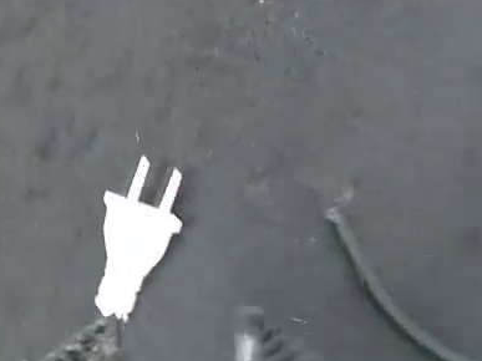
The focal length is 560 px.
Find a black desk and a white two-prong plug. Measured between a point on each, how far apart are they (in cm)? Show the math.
Black desk: at (384, 80), depth ≈ 21.0 cm
White two-prong plug: at (136, 243), depth ≈ 19.4 cm
Difference across the image ≈ 10.9 cm
Depth difference = 21.0 - 19.4 = 1.6 cm
Distance = √(difference across the image² + depth difference²) = √(10.9² + 1.6²) = 11.0 cm
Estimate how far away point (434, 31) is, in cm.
21.3
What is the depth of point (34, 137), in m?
0.193
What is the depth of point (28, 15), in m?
0.196
